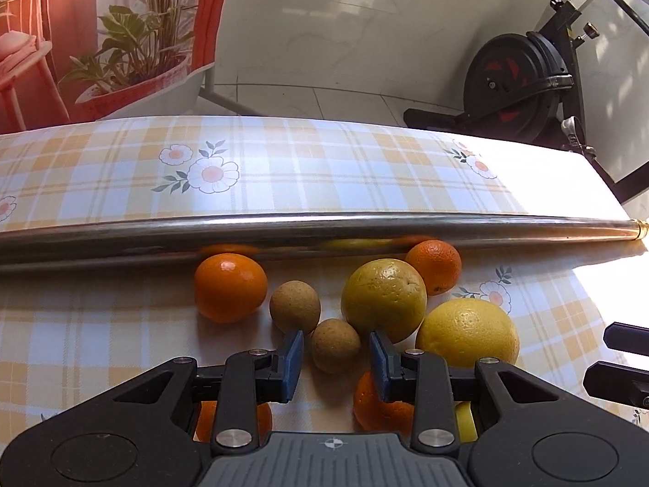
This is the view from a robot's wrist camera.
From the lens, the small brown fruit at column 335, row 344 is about 16.7 centimeters away.
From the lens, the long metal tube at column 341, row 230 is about 20.1 centimeters away.
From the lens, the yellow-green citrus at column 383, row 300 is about 16.9 centimeters away.
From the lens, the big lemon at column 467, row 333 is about 15.6 centimeters away.
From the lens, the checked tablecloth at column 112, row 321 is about 15.9 centimeters away.
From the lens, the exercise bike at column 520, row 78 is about 93.2 centimeters away.
